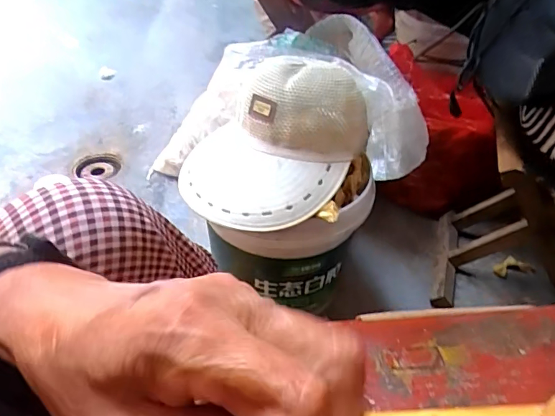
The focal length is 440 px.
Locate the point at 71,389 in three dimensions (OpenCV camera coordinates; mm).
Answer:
(-64, 57, 136)

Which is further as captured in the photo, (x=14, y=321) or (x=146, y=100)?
(x=146, y=100)

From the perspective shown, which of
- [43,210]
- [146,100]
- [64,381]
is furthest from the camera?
[146,100]

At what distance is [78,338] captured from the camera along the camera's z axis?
139 mm

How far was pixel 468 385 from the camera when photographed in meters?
0.247

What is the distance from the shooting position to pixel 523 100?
22.65 inches

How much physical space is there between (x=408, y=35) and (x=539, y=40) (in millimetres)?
835

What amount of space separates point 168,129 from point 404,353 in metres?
0.993

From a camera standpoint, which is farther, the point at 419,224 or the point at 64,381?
the point at 419,224

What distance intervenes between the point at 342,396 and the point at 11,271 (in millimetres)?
143

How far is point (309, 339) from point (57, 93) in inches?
61.56

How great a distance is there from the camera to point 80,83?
144.0cm

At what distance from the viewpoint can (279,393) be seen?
11.3 cm

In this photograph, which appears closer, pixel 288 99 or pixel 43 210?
pixel 43 210

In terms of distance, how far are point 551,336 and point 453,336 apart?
0.204 ft

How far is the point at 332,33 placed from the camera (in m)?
0.953

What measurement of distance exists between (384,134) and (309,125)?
0.845ft

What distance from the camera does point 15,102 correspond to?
146.9 centimetres

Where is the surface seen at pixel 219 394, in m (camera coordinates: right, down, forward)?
(-0.016, 0.050, 0.118)

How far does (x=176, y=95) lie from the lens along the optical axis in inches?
50.40

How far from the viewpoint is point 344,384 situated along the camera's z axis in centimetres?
13.3

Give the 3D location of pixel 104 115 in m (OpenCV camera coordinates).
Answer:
(-0.518, -0.277, 1.312)

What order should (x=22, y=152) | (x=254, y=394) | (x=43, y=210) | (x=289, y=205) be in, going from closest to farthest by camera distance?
(x=254, y=394), (x=43, y=210), (x=289, y=205), (x=22, y=152)
